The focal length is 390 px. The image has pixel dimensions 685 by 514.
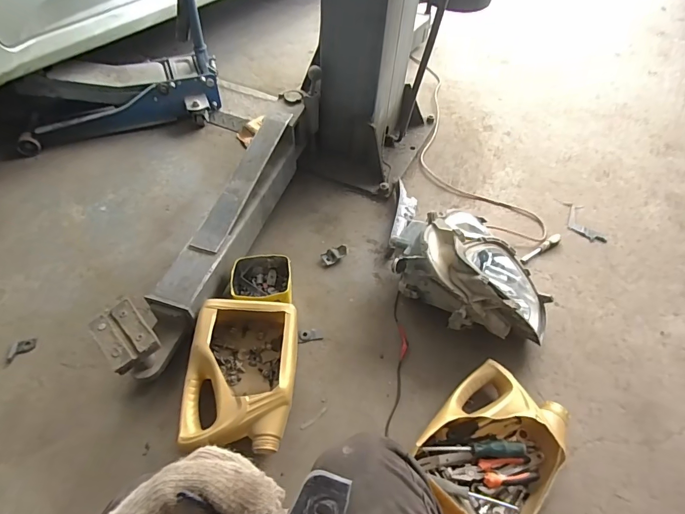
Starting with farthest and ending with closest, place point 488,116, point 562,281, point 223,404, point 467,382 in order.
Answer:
1. point 488,116
2. point 562,281
3. point 467,382
4. point 223,404

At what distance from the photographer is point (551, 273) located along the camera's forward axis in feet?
3.431

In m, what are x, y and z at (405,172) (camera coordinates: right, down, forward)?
(0.208, -0.278, 1.290)

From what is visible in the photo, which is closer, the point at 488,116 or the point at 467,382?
the point at 467,382

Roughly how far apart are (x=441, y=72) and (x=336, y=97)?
80.7 cm

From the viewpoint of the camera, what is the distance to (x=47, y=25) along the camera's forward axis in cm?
108.3

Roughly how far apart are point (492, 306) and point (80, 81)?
1.421m

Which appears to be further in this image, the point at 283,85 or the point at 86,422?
the point at 283,85

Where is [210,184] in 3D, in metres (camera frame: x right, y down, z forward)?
(-0.411, -0.225, 1.211)

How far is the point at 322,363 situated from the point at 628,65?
7.006 ft

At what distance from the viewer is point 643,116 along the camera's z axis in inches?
62.46

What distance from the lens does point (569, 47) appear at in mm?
2000

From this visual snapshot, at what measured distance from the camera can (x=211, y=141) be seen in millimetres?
1344

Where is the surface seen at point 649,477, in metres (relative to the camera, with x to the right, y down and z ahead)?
(0.574, 0.411, 0.747)

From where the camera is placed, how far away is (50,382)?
0.796 meters

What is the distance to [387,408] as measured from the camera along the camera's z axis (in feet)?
2.648

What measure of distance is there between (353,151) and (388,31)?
1.120 feet

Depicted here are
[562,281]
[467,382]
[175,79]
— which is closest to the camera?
[467,382]

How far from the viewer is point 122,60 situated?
1.349 meters

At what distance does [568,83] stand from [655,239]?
3.114 feet

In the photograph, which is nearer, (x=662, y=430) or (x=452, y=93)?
(x=662, y=430)

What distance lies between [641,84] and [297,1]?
5.466 ft

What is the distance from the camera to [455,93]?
65.05 inches
